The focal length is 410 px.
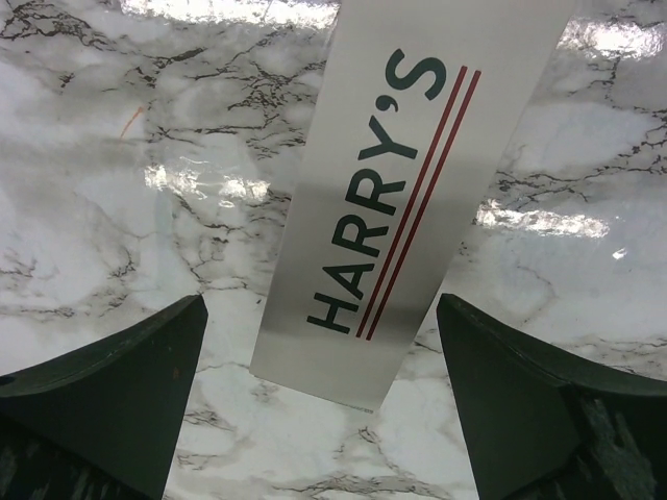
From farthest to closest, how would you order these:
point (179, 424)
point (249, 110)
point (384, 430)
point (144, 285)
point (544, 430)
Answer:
point (384, 430)
point (144, 285)
point (249, 110)
point (179, 424)
point (544, 430)

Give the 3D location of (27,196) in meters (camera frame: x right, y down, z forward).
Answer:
(-0.140, -0.025, 0.183)

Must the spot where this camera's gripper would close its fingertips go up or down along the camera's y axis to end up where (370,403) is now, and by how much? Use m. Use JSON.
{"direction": "down", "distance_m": 0.041}

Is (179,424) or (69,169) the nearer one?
(179,424)

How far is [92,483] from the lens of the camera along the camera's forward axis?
8.1 centimetres

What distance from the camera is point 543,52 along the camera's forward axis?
0.105 metres

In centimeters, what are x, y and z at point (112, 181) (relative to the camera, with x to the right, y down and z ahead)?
(-9.6, -3.0, 17.4)

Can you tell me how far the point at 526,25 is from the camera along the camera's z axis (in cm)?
10.3

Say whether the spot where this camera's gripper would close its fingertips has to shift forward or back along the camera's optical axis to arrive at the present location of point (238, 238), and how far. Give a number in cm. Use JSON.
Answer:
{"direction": "forward", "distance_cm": 2.9}

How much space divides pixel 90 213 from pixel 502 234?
178 millimetres

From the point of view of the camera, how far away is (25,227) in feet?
0.626

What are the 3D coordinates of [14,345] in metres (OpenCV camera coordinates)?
(-0.181, 0.052, 0.228)

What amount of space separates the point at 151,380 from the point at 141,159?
0.100 meters

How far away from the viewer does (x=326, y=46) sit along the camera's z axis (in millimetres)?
140

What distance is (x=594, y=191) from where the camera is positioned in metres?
0.150

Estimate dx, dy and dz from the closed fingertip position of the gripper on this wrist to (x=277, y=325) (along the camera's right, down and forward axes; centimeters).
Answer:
(-1.6, 0.8, 0.5)

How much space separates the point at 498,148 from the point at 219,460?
0.780 ft

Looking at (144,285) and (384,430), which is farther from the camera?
(384,430)

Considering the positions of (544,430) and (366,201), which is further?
(366,201)

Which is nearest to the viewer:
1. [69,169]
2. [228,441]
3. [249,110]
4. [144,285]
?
[249,110]

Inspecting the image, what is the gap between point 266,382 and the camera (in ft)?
0.704

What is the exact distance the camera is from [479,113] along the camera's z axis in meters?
0.113

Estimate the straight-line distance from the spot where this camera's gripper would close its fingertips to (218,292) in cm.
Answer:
6.6

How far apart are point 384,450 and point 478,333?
0.148 metres

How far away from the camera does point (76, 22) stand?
147 mm

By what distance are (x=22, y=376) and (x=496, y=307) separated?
0.163 meters

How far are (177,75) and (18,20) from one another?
0.062 m
